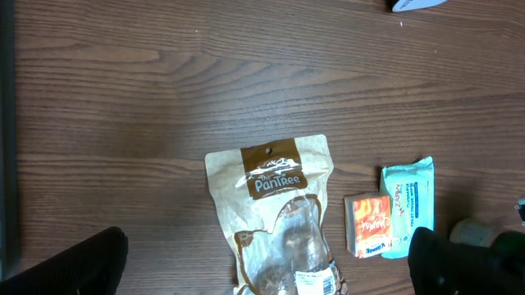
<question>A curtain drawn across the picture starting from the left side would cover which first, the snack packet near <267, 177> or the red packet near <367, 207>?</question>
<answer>The snack packet.</answer>
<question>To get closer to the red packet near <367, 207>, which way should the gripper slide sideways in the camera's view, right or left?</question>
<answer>Right.</answer>
